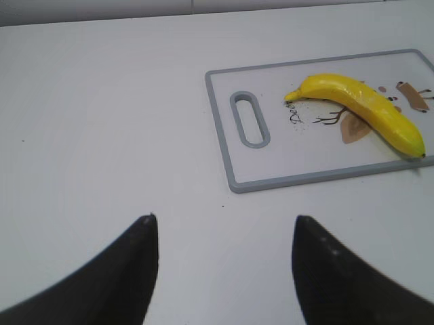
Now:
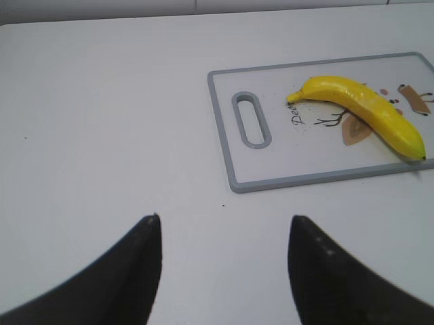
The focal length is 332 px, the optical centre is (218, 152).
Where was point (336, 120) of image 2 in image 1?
[335, 118]
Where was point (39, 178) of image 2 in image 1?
[37, 181]
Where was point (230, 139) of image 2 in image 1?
[229, 139]
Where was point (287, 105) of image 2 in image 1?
[286, 104]
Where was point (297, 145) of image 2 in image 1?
[296, 144]
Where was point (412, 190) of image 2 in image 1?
[412, 188]
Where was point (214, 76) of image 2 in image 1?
[212, 76]
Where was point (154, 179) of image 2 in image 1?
[152, 180]
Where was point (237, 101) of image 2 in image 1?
[235, 100]
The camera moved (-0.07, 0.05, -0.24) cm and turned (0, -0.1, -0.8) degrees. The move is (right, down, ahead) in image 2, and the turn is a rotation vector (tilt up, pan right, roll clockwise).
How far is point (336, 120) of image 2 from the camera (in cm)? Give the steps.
In image 1: (335, 118)
Lens distortion: small
Corrected for the turn = (335, 118) rotated by (0, 0.1, 0.8) degrees = (336, 120)
Disparity in x = 336 - 336 = 0 px, too small to triangulate
Estimated depth: about 46.5 cm
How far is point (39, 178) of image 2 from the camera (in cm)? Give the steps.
In image 1: (37, 181)
Lens distortion: small
Corrected for the turn = (37, 181) rotated by (0, 0.1, 0.8) degrees = (37, 178)
Disparity in x = 37 - 39 = -2 px, too small to triangulate
Estimated depth: about 40.9 cm
